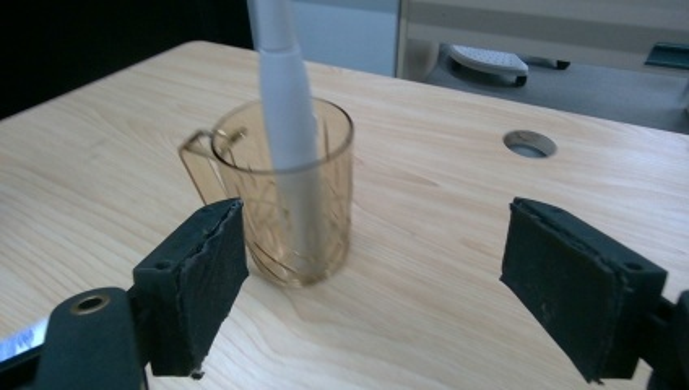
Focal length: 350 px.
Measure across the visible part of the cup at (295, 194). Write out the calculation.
Actual size ≈ 12.0 cm
Edges: (247, 105), (335, 269)
Apparent size = √((335 - 247)² + (269 - 105)²) = 186 px
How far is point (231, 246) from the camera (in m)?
0.087
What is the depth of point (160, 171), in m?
0.333
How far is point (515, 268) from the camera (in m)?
0.092
